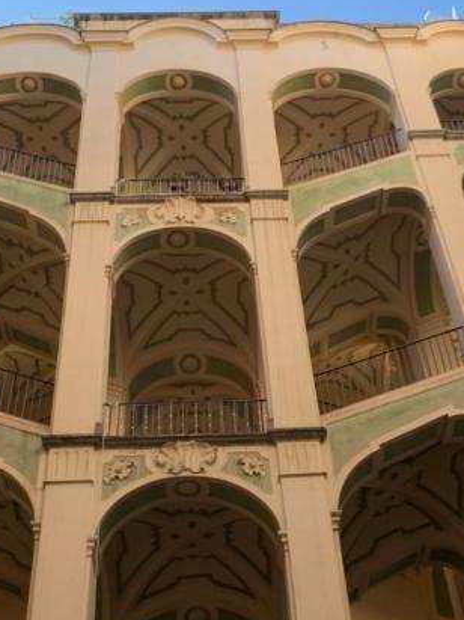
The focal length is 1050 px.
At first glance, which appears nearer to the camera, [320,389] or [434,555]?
[434,555]

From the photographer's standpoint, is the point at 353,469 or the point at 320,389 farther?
the point at 320,389

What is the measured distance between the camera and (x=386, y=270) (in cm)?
1922

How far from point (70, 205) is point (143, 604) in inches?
250

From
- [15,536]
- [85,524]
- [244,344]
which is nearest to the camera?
[85,524]

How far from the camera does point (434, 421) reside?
1357cm

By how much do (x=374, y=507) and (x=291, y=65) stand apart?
29.7ft

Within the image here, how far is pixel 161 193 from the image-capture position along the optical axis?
56.8 feet

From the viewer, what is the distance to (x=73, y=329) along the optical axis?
14768mm

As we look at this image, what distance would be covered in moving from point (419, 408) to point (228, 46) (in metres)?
9.80

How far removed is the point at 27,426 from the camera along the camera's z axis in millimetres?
13497

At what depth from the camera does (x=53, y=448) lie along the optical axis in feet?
43.0

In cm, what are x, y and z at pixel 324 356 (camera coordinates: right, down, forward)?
(177, 90, 2010)

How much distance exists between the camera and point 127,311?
18.8m

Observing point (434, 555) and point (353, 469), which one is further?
point (434, 555)

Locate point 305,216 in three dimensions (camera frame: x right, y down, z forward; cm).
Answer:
(117, -148, 1698)

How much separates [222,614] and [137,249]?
5856 millimetres

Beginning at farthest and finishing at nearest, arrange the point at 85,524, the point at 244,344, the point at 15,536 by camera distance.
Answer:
the point at 244,344
the point at 15,536
the point at 85,524

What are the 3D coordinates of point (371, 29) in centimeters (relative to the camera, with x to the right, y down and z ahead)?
(273, -547, 2103)

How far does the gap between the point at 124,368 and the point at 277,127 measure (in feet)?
19.4

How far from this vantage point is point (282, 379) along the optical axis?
14.1m

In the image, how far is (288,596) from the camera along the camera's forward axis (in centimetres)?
1179

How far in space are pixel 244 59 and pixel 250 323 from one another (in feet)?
17.2
